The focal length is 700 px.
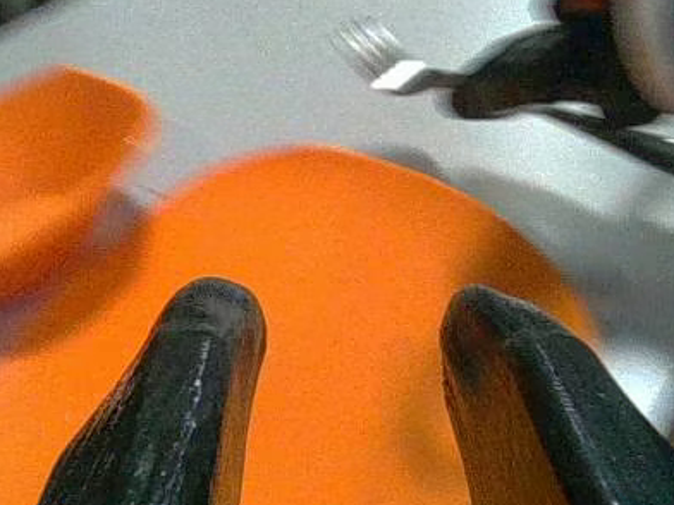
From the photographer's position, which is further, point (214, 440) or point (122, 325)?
point (122, 325)

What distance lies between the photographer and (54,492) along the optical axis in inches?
2.41

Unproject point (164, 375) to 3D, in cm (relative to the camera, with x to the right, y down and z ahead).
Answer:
(-1.7, 1.2, 6.9)

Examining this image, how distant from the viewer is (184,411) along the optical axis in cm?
6.5

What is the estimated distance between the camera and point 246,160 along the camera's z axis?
1.110ft

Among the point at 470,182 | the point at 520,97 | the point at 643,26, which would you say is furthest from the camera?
the point at 470,182

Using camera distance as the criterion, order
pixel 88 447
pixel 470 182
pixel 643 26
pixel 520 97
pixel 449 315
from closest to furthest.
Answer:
1. pixel 88 447
2. pixel 449 315
3. pixel 643 26
4. pixel 520 97
5. pixel 470 182

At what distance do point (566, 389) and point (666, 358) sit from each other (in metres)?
0.17

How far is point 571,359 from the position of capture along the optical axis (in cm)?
7.4

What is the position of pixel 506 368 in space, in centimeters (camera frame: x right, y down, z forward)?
(1.8, 1.3, 7.7)

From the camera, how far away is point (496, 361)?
0.08m

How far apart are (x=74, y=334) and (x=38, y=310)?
3.5 centimetres

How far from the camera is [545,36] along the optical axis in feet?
0.80

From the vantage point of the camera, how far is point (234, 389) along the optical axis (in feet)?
0.24

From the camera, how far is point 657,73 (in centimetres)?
21.9

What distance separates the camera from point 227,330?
0.08 meters

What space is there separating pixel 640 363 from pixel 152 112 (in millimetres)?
226

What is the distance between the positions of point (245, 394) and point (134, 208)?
0.908 ft

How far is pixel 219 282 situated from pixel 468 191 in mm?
221

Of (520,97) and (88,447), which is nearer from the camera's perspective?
(88,447)

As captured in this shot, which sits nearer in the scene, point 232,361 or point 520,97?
point 232,361

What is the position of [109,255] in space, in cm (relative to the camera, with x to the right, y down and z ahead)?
(-10.3, 0.1, 31.1)

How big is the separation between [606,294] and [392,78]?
14.1 cm
